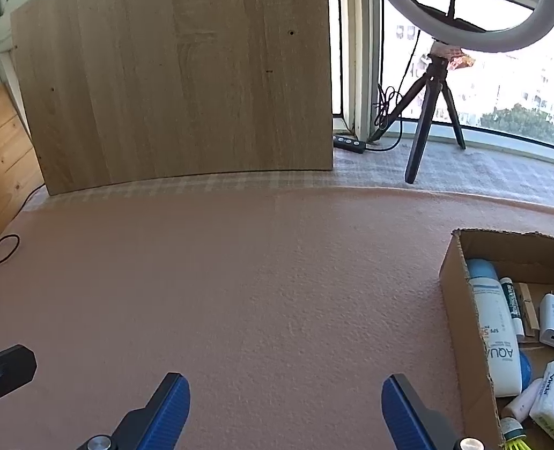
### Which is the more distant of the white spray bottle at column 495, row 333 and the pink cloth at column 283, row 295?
pink cloth

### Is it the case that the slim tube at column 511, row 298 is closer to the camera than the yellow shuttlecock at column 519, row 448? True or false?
False

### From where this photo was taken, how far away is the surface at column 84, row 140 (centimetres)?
51.1

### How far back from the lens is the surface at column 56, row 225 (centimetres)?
48.1

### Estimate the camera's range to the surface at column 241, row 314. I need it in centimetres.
30.6

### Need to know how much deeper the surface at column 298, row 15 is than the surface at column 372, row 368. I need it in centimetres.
13.6

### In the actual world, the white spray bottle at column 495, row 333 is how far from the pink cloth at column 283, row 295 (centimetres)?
20.0

